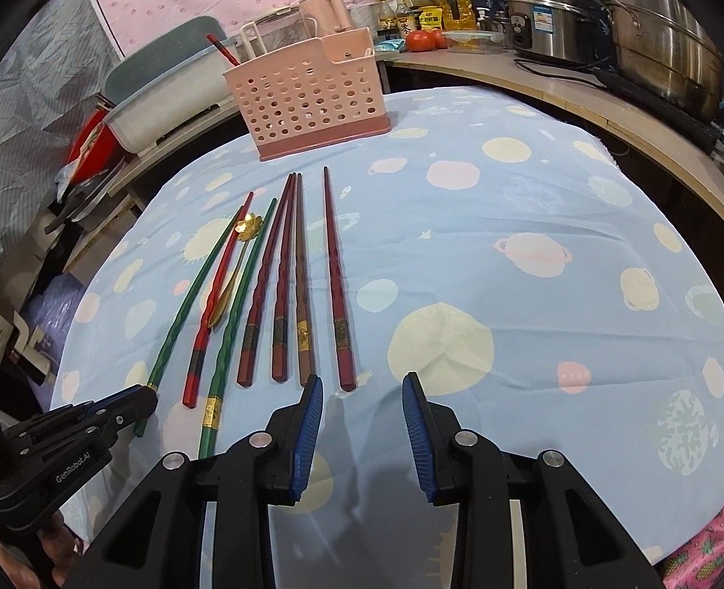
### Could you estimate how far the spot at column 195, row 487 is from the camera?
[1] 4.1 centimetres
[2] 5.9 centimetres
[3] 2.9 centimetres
2

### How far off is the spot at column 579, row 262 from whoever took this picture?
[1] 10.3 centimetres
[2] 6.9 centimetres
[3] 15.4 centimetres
3

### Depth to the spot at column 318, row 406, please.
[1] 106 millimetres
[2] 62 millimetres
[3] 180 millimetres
1

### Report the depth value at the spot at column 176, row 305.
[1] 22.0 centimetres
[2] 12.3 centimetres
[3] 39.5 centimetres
1

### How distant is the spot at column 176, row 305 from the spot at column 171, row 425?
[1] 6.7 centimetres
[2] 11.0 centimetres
2

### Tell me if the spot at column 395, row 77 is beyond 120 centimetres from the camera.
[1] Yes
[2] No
2

